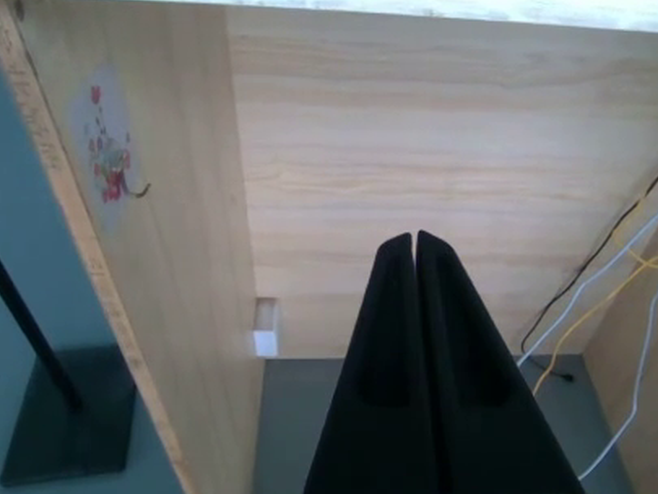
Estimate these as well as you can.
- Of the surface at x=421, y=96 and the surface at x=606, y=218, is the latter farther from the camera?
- yes
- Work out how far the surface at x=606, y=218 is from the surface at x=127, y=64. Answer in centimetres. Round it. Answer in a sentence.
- A string stretched from the surface at x=606, y=218 to the surface at x=127, y=64 would measure 82 centimetres.
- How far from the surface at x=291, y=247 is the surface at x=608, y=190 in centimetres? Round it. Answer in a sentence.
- Taking depth into account, the surface at x=608, y=190 and the surface at x=291, y=247 are 53 centimetres apart.
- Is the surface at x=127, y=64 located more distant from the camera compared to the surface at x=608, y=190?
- no
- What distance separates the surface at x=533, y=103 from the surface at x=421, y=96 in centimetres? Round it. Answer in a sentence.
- The distance from the surface at x=533, y=103 to the surface at x=421, y=96 is 16 centimetres.
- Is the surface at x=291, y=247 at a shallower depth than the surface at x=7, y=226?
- yes
